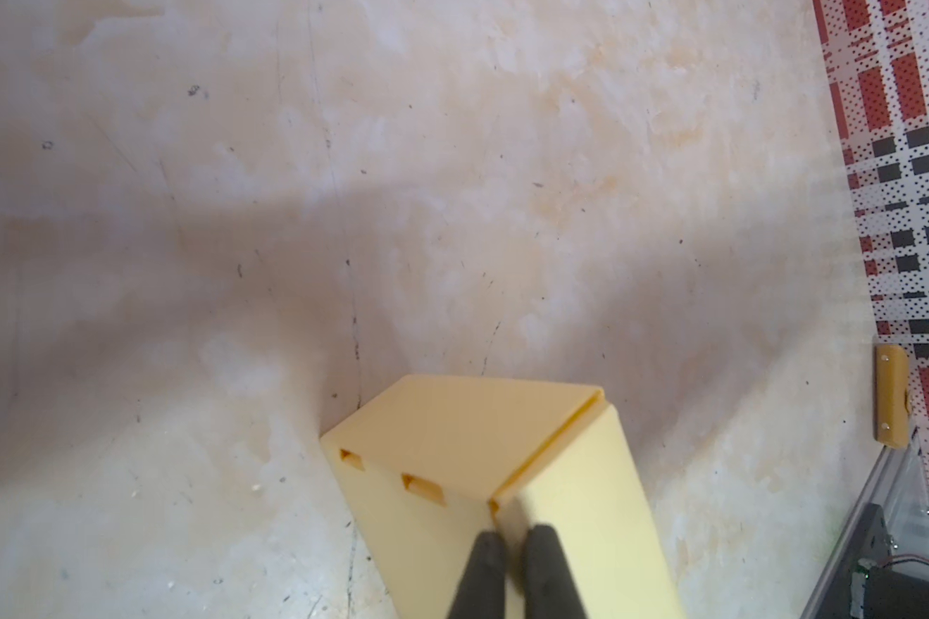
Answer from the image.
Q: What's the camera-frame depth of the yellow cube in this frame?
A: around 11.3cm
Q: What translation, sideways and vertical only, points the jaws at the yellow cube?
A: left 1.2cm, then up 0.3cm
